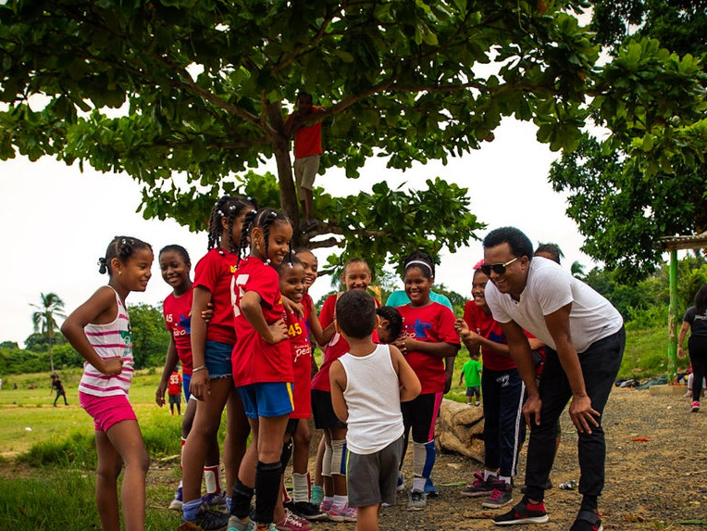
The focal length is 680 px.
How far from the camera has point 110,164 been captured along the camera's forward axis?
708 centimetres

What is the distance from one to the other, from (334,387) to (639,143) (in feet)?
11.9

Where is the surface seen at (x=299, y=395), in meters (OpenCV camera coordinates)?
(-0.36, 0.86, 4.49)

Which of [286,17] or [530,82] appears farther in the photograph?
[530,82]

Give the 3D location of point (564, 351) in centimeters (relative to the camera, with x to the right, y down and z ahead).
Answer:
(125, 51, 399)

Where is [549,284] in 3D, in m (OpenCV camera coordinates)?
(1.15, 0.12, 3.96)

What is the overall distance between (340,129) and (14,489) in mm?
4028

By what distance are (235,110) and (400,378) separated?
320cm

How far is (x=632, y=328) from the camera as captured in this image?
1083 inches

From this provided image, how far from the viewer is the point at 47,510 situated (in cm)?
430

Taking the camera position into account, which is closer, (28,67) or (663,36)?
(28,67)

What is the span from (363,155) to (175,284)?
11.5ft

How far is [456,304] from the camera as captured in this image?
36.9 metres

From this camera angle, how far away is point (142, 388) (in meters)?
37.1

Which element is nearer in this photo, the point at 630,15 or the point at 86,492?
the point at 86,492

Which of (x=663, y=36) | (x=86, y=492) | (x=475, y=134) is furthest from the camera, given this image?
(x=663, y=36)

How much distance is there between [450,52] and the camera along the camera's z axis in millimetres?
5301

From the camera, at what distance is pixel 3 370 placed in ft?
175

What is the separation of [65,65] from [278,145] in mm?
2013

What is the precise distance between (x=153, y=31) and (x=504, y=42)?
2.62 metres

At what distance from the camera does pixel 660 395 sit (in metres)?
12.1

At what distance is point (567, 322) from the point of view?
3.99 m

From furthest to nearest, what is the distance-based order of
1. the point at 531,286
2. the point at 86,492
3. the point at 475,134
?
1. the point at 475,134
2. the point at 86,492
3. the point at 531,286
